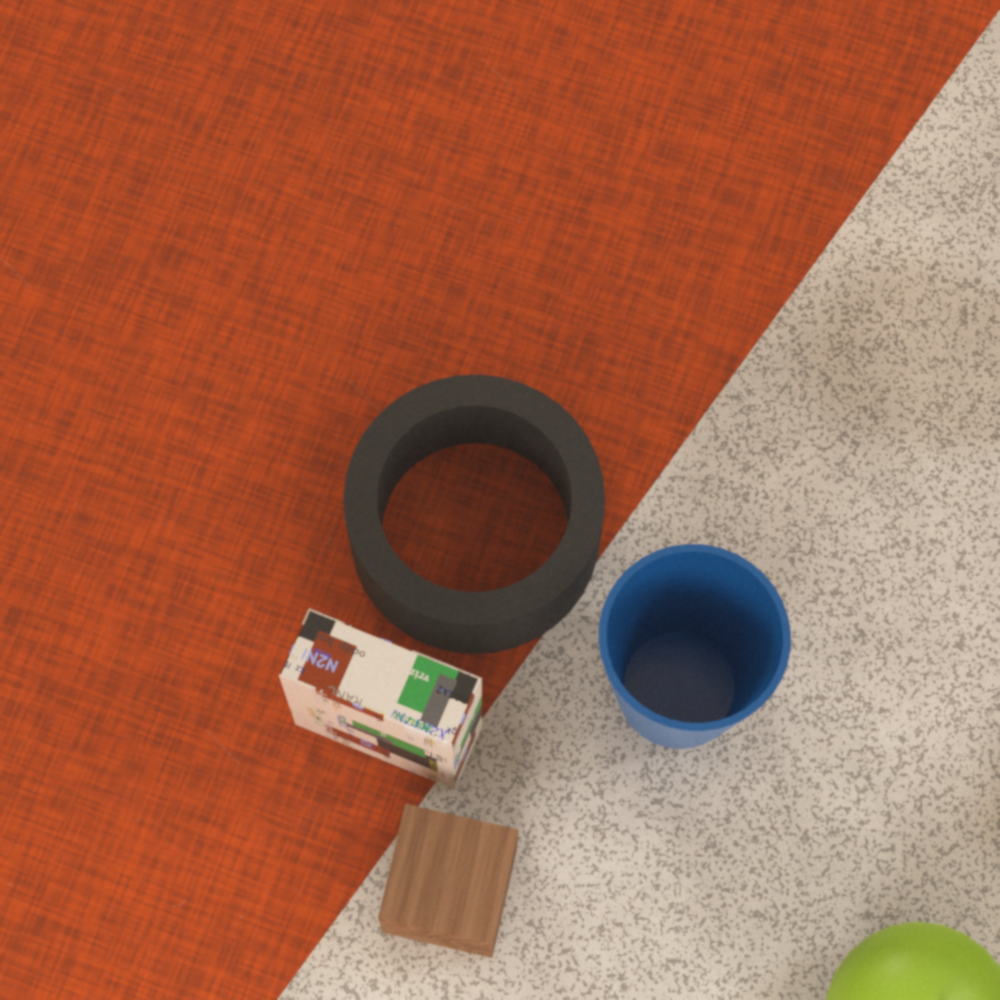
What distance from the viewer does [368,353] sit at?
1.086m

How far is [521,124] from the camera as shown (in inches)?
43.96

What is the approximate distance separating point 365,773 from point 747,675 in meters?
0.156

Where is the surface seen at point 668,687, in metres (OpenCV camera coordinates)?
(0.067, 0.075, 1.041)

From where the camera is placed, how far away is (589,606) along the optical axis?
1.054m

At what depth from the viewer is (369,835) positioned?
1.027 m

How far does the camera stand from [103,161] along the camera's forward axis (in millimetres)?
1111

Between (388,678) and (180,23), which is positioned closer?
(388,678)

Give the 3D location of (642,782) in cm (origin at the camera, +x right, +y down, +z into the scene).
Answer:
(5.6, 11.2, 103.4)

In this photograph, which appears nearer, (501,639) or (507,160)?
(501,639)

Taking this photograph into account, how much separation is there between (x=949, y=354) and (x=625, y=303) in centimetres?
13.6

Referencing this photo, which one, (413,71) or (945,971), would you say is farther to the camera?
(413,71)

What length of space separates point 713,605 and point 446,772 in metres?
0.122

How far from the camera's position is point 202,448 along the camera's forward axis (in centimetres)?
107.4

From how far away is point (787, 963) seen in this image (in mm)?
1013

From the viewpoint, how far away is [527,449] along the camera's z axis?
1.061 m

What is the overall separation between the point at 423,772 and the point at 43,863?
0.502ft
